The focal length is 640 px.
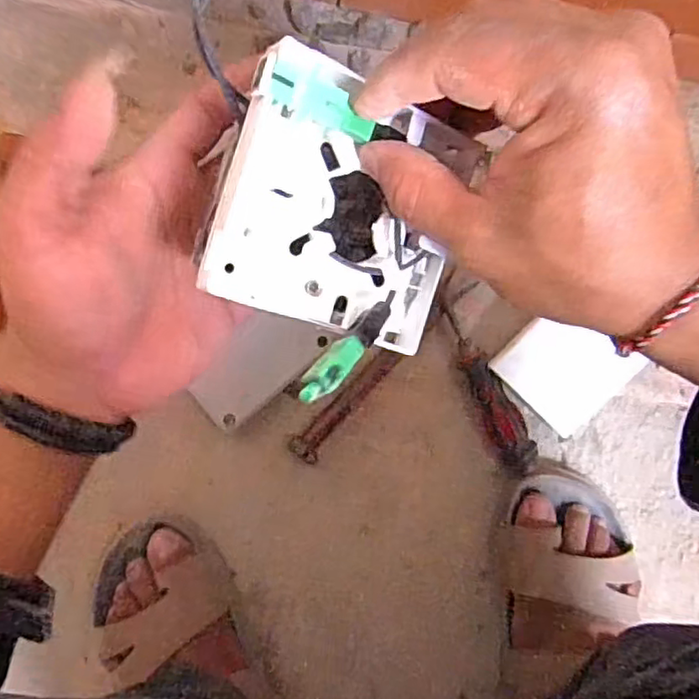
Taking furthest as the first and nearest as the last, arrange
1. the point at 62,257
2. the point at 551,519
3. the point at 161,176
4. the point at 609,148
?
the point at 551,519, the point at 161,176, the point at 62,257, the point at 609,148

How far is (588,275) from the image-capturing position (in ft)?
0.608

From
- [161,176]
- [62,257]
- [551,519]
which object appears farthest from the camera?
[551,519]

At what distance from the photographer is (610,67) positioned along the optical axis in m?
0.165

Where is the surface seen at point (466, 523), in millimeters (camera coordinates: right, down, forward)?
(92, 137, 503)

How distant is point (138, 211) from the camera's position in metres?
0.240

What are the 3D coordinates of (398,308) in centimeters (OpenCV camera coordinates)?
(2.0, -1.7, 25.7)

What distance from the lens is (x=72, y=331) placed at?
22.3 cm

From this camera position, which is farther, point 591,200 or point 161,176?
point 161,176

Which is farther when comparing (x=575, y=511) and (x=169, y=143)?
(x=575, y=511)

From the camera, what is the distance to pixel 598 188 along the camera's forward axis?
173 mm

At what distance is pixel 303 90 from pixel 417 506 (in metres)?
0.375

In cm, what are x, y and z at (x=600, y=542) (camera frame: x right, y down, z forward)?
(18.9, 14.5, 48.2)

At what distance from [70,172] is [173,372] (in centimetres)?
9.0

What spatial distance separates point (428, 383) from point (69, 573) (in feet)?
1.019

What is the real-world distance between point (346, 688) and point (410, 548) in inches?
4.82

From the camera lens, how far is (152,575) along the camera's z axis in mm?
465

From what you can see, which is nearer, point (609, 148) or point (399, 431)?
point (609, 148)

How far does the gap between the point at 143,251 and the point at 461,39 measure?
13.7 cm

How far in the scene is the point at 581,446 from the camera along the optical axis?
0.504m

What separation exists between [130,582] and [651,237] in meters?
0.432

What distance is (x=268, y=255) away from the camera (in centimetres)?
22.6

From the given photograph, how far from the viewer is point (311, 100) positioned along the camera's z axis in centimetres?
21.1
